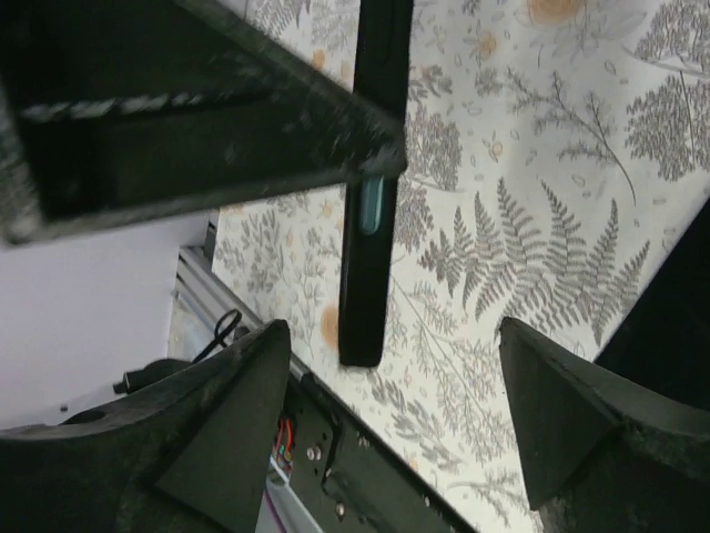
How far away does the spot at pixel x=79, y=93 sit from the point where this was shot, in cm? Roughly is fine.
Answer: 10
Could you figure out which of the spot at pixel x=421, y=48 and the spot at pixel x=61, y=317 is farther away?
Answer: spot at pixel x=61, y=317
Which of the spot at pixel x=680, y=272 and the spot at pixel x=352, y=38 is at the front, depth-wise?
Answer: spot at pixel x=680, y=272
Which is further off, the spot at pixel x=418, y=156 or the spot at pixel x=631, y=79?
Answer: spot at pixel x=418, y=156
